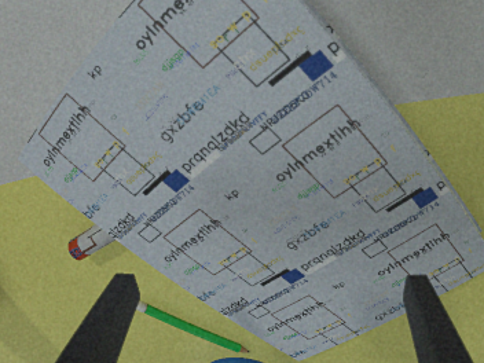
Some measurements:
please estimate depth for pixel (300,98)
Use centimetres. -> 14.7
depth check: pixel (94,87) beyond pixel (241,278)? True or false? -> false
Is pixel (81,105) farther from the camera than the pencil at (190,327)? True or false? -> false
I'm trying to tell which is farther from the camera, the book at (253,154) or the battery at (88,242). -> battery
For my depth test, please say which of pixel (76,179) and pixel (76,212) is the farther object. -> pixel (76,212)
